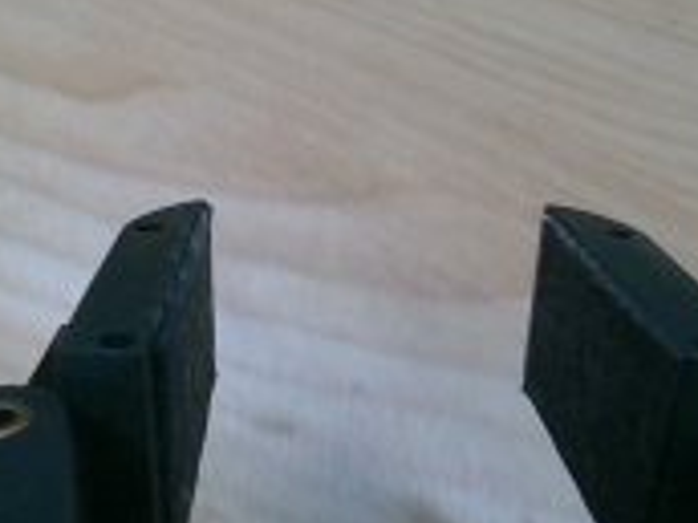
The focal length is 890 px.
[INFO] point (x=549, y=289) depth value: 0.104 metres
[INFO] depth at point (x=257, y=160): 0.162 metres
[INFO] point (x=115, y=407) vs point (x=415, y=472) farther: Point (x=415, y=472)
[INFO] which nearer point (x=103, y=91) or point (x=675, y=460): Point (x=675, y=460)
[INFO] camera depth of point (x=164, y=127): 0.165 metres
